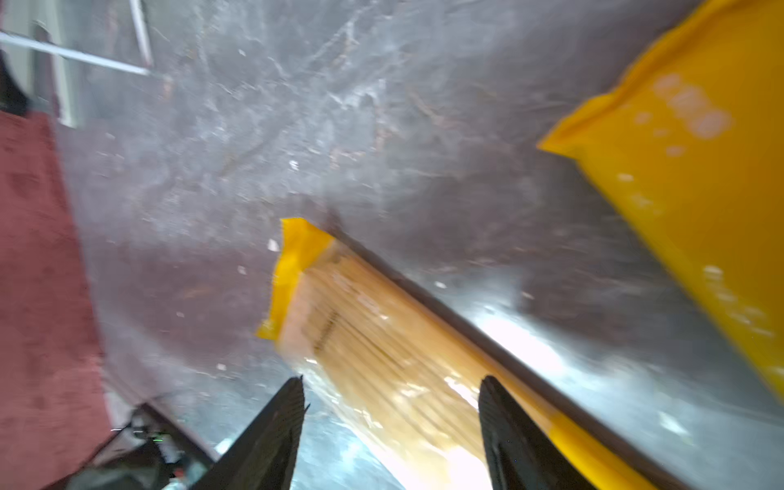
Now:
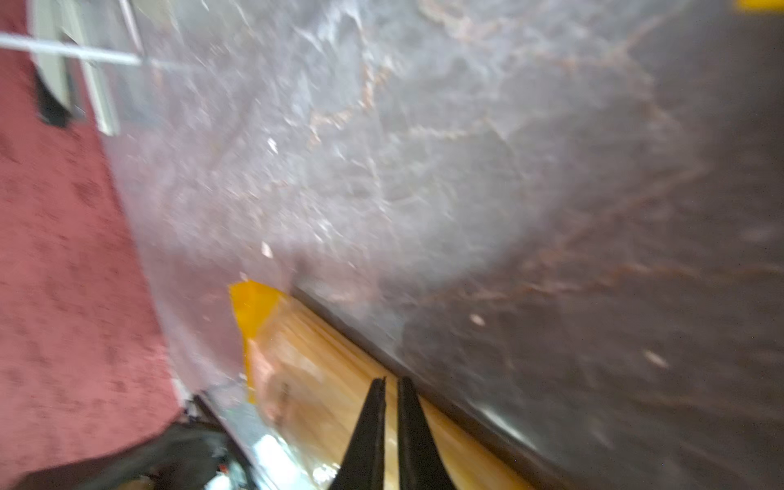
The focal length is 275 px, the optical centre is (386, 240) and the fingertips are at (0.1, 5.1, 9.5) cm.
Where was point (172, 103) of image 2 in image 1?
[182, 115]
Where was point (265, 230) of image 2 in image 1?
[274, 229]
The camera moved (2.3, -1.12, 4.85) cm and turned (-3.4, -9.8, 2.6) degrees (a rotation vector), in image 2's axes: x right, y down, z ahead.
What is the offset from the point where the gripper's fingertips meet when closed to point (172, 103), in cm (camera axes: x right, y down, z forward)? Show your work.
Match in image 1: (182, 115)
Lens distortion: small
Corrected for the turn = (182, 115) rotated by (3.4, 9.8, -2.6) degrees = (238, 117)
Parallax in x = 238 − 172 = 66 px
Pixels from centre = 238 − 386 = -148 px
Depth = (focal length × move right − pixels from centre × move ahead) ÷ parallax = (275 × 2.3 − (-148) × 4.85) ÷ 66 = (632.5 − (-717.8)) ÷ 66 = 1350.3 ÷ 66 = 20.5 cm
Right of the camera ≈ -16.0 cm
Down from the camera ≈ -9.6 cm
From the fingertips = (right, down, depth) − fingertips = (-16.0, -9.6, 20.5) − (0.1, 5.1, 9.5) = (-16.1, -14.7, 11.0) cm
Would closing now pinch that exact spot? no
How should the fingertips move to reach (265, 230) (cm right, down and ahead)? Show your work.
Match in image 1: (274, 229)
Lens distortion: small
Corrected for the turn = (274, 229) rotated by (3.4, 9.8, -2.6) degrees = (325, 217)
Parallax in x = 325 − 265 = 60 px
Pixels from centre = 325 − 386 = -61 px
Depth = (focal length × move right − pixels from centre × move ahead) ÷ parallax = (275 × 2.3 − (-61) × 4.85) ÷ 60 = (632.5 − (-295.85)) ÷ 60 = 928.35 ÷ 60 = 15.5 cm
Right of the camera = (x − centre x) × depth ÷ focal length = (265 − 386) × 15.5 ÷ 275 = -6.8 cm
Down from the camera = (y − centre y) × depth ÷ focal length = (230 − 240) × 15.5 ÷ 275 = -0.6 cm
From the fingertips = (right, down, depth) − fingertips = (-6.8, -0.6, 15.5) − (0.1, 5.1, 9.5) = (-6.9, -5.7, 6.0) cm
Would closing now pinch that exact spot? no
